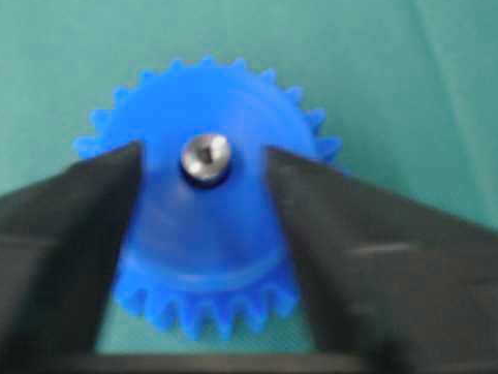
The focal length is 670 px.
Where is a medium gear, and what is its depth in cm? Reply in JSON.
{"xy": [203, 259], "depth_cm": 16.3}
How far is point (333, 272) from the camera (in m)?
0.122
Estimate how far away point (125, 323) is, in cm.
20.0
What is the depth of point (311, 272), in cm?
13.7
